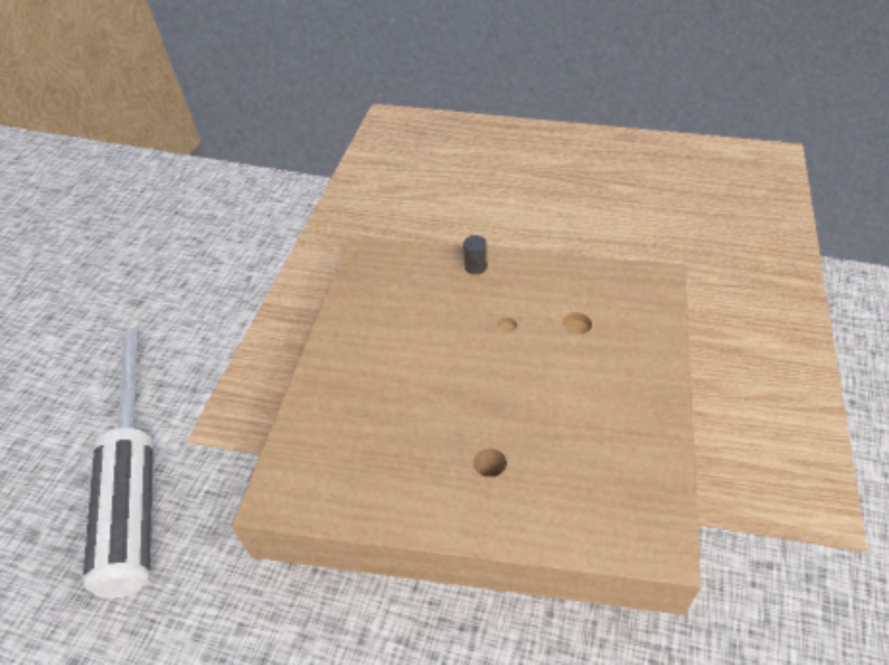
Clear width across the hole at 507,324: 0.01 m
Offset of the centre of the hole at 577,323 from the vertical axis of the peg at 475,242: 0.07 m
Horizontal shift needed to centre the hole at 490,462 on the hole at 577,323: 0.09 m
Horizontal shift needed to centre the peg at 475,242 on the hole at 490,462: 0.12 m
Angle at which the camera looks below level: 48°
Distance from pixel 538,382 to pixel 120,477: 0.19 m
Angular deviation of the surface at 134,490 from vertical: 37°
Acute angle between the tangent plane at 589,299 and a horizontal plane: 0°
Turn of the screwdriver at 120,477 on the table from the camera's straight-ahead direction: 9°
